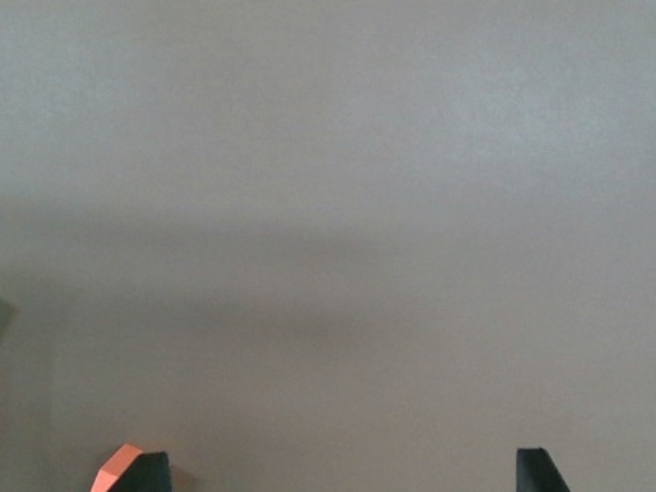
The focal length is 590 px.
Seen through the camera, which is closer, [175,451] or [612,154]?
[612,154]

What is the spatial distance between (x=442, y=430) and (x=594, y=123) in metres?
0.378

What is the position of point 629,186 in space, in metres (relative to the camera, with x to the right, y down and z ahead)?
(0.318, -0.064, 0.592)

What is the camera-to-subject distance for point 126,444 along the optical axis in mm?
731

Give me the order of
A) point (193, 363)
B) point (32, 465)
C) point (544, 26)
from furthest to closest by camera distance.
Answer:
point (32, 465) > point (193, 363) > point (544, 26)

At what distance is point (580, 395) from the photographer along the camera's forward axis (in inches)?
24.96

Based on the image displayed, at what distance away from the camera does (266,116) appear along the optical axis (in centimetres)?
64.2

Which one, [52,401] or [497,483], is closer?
[497,483]

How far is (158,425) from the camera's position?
2.364 ft

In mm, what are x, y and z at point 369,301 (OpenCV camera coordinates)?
(48, 62, 657)

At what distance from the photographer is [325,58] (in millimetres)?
622

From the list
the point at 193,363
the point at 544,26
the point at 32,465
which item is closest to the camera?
the point at 544,26

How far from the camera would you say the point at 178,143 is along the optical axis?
662 millimetres

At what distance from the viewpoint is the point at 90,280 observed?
70.4cm

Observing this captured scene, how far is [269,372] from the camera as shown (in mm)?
689

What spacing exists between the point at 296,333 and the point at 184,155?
0.766ft

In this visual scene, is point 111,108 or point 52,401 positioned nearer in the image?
point 111,108

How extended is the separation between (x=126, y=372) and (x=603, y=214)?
571 mm

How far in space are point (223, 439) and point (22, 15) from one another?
525mm

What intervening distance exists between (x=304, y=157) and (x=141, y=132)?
182 mm

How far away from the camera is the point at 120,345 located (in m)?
0.712

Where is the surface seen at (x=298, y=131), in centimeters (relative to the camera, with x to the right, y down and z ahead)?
(-3.1, -12.4, 63.9)

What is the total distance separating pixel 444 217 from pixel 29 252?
477 mm
